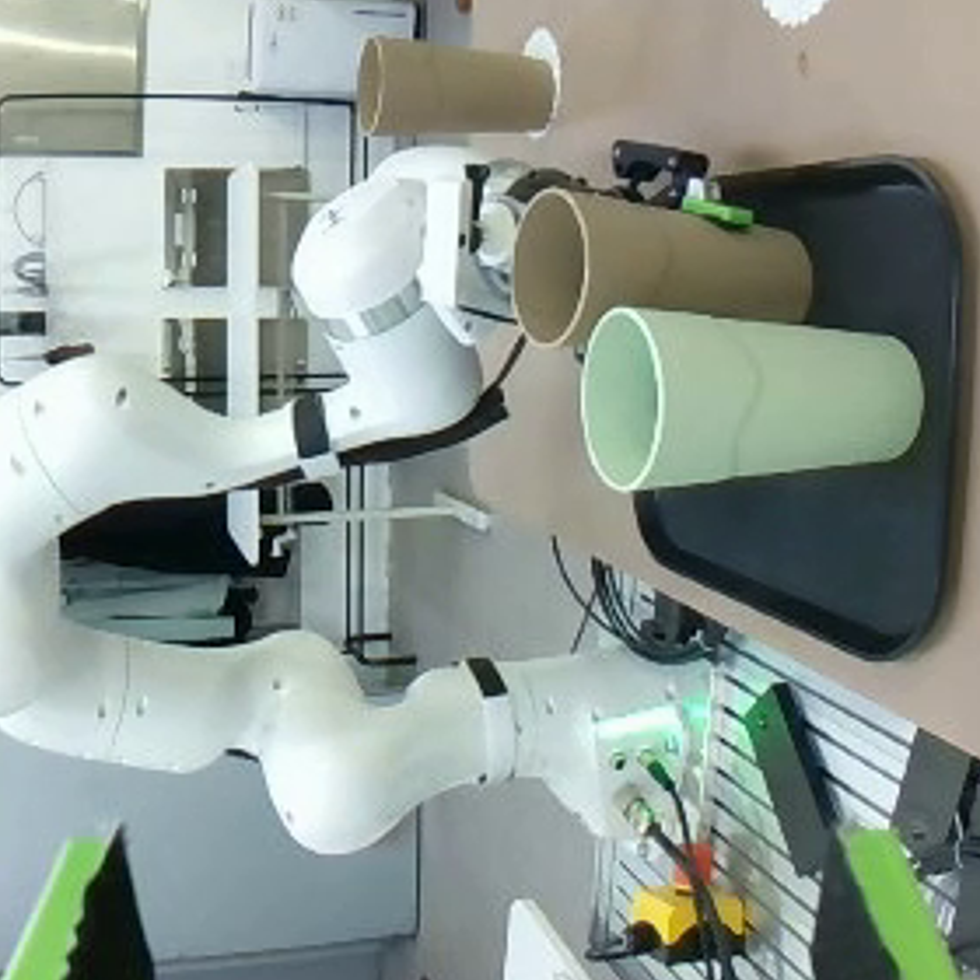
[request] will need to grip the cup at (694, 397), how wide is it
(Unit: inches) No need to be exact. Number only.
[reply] 3
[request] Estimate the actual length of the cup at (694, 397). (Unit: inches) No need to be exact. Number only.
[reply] 7
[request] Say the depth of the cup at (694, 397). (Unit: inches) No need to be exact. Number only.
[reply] 22
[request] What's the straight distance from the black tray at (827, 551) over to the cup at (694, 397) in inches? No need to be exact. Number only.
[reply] 8
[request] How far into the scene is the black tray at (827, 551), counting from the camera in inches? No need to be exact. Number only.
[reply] 27
